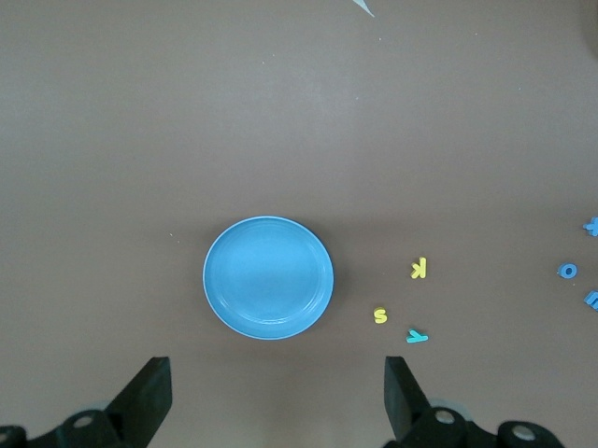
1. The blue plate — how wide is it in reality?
7.7 inches
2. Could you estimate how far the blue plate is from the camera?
22.4 inches
